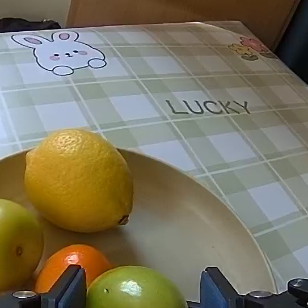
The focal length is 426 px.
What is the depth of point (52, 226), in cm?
24.4
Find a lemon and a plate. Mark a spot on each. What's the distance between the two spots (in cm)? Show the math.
Lemon: at (79, 180), depth ≈ 21.6 cm
Plate: at (207, 200), depth ≈ 26.7 cm
Difference in the image plane ≈ 7.4 cm
Depth difference = 26.7 - 21.6 = 5.1 cm
Straight-line distance = √(difference in the image plane² + depth difference²) = √(7.4² + 5.1²) = 9.0 cm
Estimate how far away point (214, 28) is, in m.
0.53
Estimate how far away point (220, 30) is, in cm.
53.0
